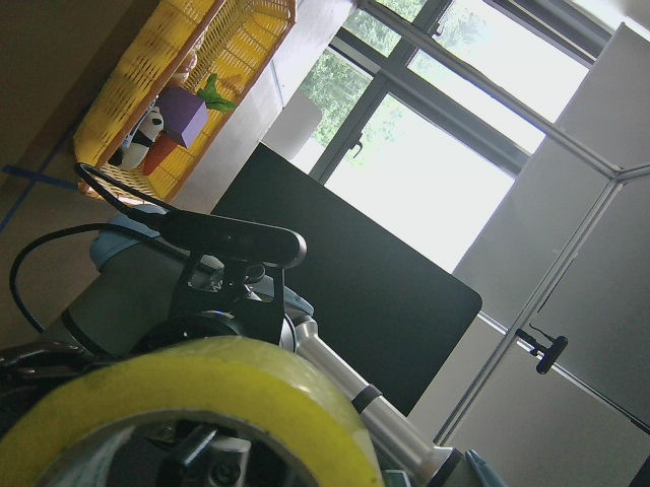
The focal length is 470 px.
<question>From this vantage point, how far off is the point at (x=119, y=38)? Answer in a sentence.</question>
<answer>The distance between the lens and the point at (x=119, y=38) is 53.2 centimetres.</answer>
<question>The point at (x=2, y=72) or the point at (x=76, y=147): which one is farther away from the camera? Answer in a sentence.</question>
<answer>Checking the point at (x=2, y=72) against the point at (x=76, y=147), the farther from the camera turns out to be the point at (x=76, y=147).</answer>
<question>Please report the distance between the lens and the point at (x=81, y=38). Answer in a sentence.</question>
<answer>In this image, the depth of the point at (x=81, y=38) is roughly 47.9 centimetres.</answer>
<question>How far apart, point to point, are the point at (x=19, y=142) and the point at (x=9, y=110)? Answer in a sentence.</question>
<answer>In the real scene, the point at (x=19, y=142) and the point at (x=9, y=110) are separated by 4.9 centimetres, point to point.</answer>
